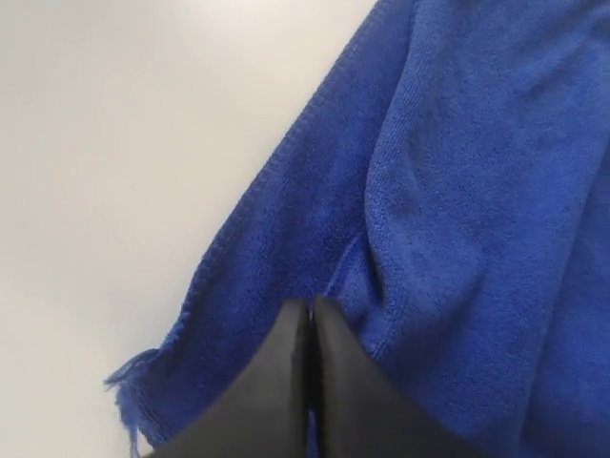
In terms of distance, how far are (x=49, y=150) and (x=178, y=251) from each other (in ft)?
0.211

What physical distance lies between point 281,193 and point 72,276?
86 millimetres

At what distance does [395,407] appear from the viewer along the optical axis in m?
0.071

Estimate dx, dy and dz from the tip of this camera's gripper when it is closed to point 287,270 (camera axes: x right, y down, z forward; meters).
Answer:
(-0.008, -0.007, 0.068)

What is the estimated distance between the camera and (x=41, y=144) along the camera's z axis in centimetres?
18.7

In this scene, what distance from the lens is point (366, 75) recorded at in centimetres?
21.2

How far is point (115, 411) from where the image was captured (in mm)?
173

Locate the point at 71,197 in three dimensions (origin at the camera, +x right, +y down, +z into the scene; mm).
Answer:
(-91, -4, 185)

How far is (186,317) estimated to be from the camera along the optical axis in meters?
0.175

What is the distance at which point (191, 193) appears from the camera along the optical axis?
7.64 inches

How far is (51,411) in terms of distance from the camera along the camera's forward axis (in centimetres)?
16.9

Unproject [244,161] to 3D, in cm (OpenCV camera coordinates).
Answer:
(-2.5, -2.0, 20.0)

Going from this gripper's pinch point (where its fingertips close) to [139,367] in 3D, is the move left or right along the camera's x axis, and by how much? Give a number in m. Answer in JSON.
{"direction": "left", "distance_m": 0.060}

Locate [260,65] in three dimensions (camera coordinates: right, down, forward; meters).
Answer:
(-0.019, -0.064, 0.211)

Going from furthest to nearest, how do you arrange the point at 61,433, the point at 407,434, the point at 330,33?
1. the point at 330,33
2. the point at 61,433
3. the point at 407,434

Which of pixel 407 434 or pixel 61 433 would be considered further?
pixel 61 433

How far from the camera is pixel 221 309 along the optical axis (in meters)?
0.179

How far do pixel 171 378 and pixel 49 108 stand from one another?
11.7 cm

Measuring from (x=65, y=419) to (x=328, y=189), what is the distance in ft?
0.426

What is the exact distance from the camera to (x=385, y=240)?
182mm

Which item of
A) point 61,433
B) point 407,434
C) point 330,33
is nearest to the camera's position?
point 407,434

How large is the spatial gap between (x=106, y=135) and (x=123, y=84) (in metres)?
0.023

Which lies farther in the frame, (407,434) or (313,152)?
(313,152)

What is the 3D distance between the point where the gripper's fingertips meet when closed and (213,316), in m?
0.070

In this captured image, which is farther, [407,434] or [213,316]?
[213,316]

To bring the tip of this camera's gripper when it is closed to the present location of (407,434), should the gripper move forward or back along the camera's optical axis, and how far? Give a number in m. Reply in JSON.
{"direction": "back", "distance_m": 0.056}

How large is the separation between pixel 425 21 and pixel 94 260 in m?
0.173
